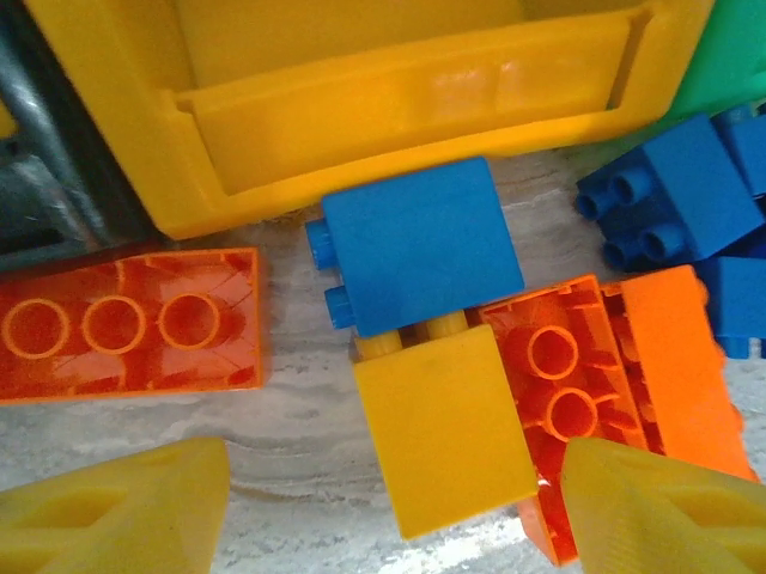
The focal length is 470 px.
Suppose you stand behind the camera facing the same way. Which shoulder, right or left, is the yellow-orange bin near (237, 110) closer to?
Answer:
Left
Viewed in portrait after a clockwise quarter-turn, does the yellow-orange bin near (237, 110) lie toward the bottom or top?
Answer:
Top
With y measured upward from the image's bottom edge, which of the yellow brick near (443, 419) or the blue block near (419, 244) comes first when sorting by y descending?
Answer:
The blue block
